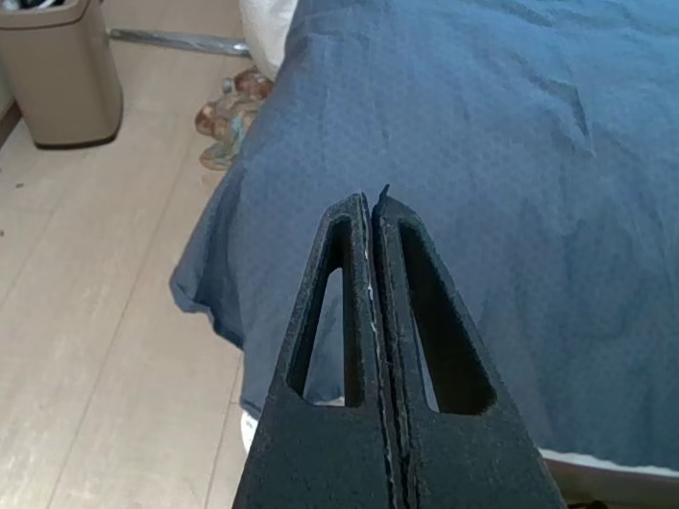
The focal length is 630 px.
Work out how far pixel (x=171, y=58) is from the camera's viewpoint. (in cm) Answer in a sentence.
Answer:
I'd say 144.6cm.
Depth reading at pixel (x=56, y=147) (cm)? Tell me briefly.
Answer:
Depth: 129.1cm.
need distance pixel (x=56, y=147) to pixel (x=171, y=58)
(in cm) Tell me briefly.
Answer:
roughly 34.8cm
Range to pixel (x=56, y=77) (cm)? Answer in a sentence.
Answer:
Its depth is about 119.1cm.
